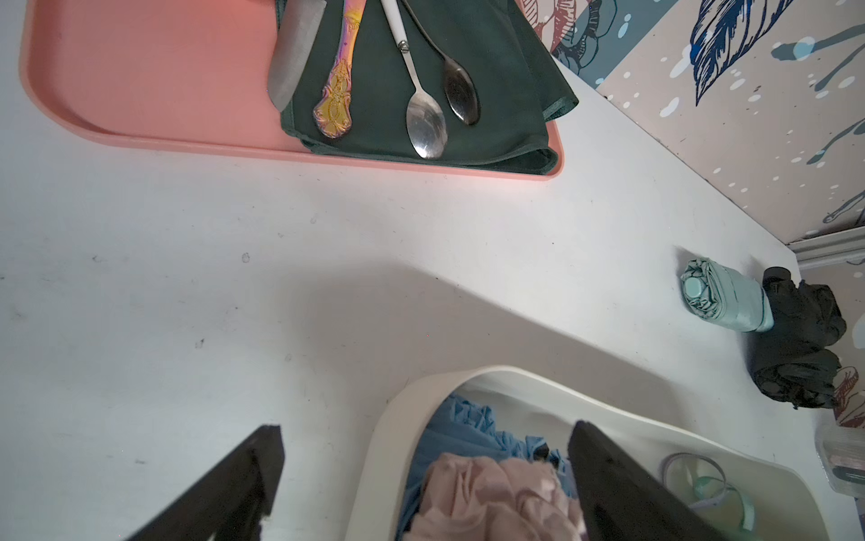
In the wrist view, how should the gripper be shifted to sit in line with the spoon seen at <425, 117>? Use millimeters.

2 millimetres to the left and 77 millimetres up.

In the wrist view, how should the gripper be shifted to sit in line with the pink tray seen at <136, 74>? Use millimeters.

167 millimetres to the left and 101 millimetres up.

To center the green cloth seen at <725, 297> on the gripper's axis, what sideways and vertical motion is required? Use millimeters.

334 millimetres to the right and 96 millimetres down.

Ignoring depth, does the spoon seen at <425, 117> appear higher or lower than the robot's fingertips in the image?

Higher.

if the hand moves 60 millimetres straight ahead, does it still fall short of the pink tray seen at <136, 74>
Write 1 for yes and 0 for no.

1

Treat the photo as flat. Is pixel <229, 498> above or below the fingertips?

Below.

